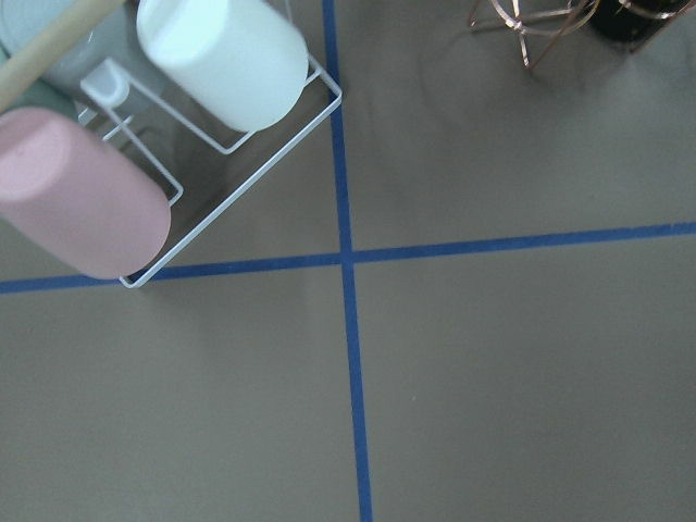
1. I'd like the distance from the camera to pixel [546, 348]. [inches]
Depth: 15.9 inches.
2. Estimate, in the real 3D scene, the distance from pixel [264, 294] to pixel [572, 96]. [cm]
Best guess: 29.9 centimetres.
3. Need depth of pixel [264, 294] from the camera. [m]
0.404 metres or so.
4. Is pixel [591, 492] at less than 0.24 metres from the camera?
Nope.
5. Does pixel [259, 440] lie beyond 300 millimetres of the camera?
Yep.
